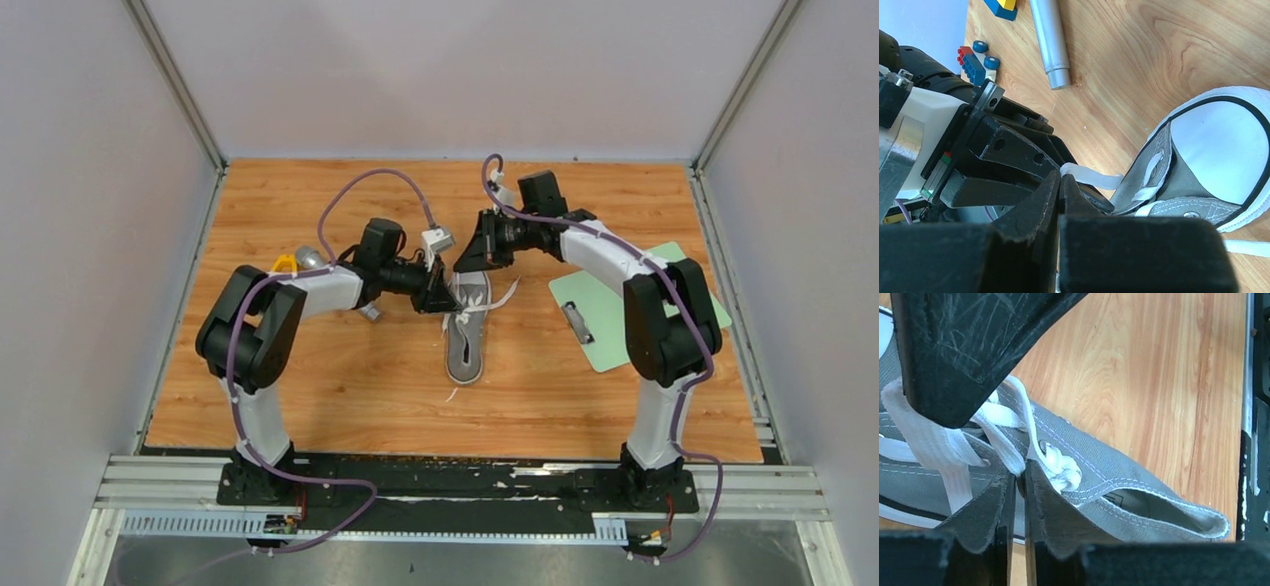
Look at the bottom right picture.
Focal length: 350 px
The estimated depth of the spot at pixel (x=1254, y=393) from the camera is 41.2 cm.
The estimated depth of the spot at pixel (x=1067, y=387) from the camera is 25.5 cm.
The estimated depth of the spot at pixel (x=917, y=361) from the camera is 5.9 cm.
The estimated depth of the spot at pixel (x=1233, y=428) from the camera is 37.3 cm.
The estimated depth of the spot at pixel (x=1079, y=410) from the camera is 25.9 cm.
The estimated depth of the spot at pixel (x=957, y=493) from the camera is 13.8 cm.
